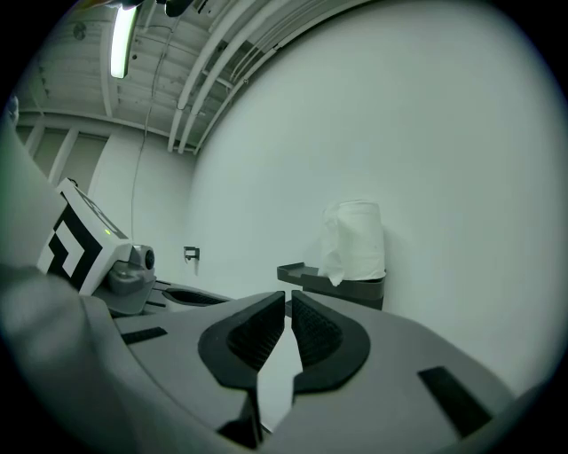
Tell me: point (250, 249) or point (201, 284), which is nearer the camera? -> Looks like point (250, 249).
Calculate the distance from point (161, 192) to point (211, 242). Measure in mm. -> Close to 1699 mm.
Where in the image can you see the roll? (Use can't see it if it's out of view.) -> (357, 241)
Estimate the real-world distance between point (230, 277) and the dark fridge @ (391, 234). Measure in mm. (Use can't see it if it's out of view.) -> can't see it
